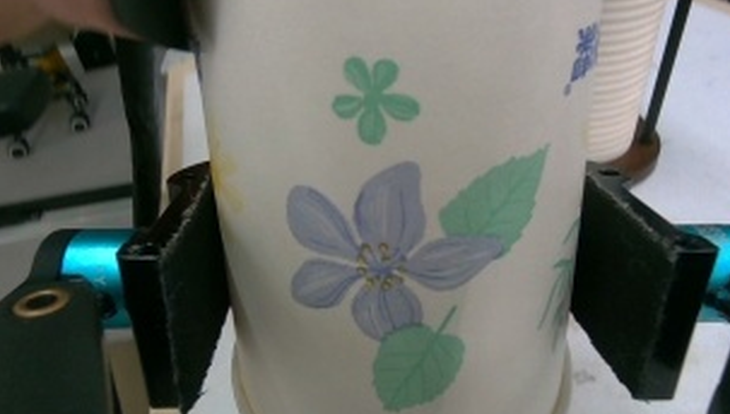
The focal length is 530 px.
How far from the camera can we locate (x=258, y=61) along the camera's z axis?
0.071 metres

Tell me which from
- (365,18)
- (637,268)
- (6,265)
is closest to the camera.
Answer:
(365,18)

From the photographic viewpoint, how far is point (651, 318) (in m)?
0.081

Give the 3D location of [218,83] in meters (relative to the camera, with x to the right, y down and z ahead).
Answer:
(-0.022, -0.018, 0.078)

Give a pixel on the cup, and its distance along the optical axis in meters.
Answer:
(389, 213), 0.074 meters

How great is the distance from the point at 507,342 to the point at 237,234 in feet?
0.157

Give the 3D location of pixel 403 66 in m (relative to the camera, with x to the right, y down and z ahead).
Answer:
(0.005, -0.018, 0.066)

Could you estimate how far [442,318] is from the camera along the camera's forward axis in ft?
0.264

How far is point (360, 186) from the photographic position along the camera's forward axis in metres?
0.073

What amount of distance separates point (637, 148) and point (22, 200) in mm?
1782

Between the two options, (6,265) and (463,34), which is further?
(6,265)

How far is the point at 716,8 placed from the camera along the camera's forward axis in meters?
0.515

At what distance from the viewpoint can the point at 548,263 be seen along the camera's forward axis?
0.085 m

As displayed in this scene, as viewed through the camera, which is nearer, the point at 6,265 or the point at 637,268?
the point at 637,268

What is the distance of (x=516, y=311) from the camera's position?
0.084 metres

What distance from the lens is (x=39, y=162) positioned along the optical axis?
1792mm

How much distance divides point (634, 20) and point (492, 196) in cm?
23.9
